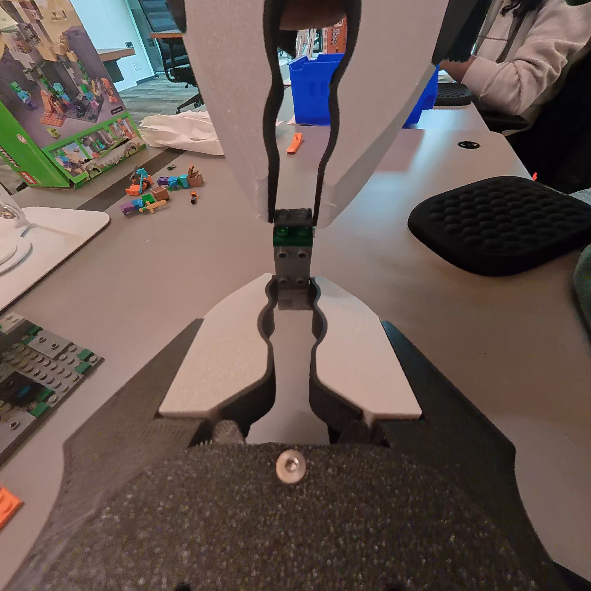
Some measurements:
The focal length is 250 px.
The surface at 238,408 — depth?
Answer: 2.6 inches, roughly.
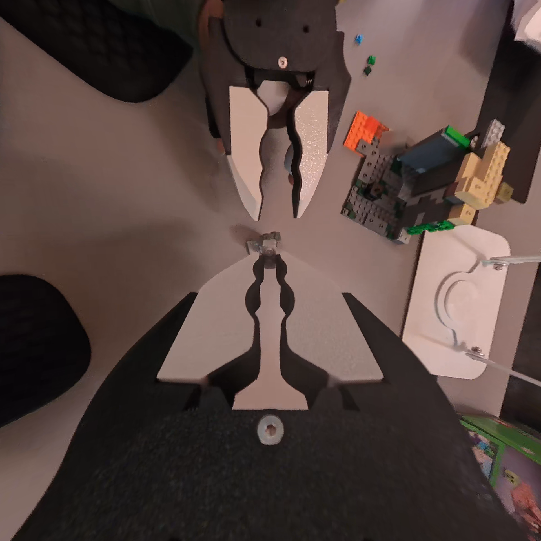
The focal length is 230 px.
The surface at 507,453 — depth?
Answer: 11.4 inches, roughly.
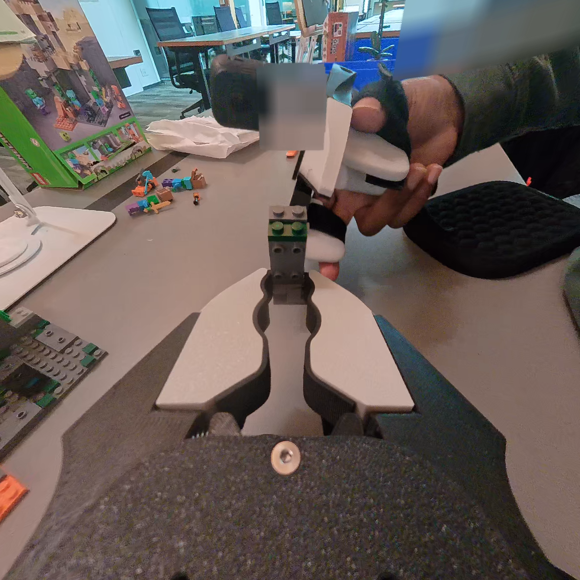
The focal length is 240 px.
The surface at 550,275 — depth?
Answer: 9.1 inches, roughly.
